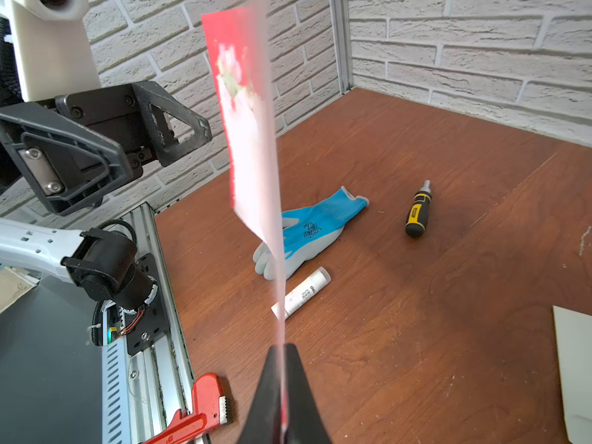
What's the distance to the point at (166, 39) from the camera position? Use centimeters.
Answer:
52.6 centimeters
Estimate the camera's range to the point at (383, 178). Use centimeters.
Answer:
51.1 centimeters
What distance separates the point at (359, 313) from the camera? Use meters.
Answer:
0.355 meters
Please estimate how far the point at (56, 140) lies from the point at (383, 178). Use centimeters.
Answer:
49.1 centimeters
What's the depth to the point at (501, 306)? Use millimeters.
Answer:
323 millimeters
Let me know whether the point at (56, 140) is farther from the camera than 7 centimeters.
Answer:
yes
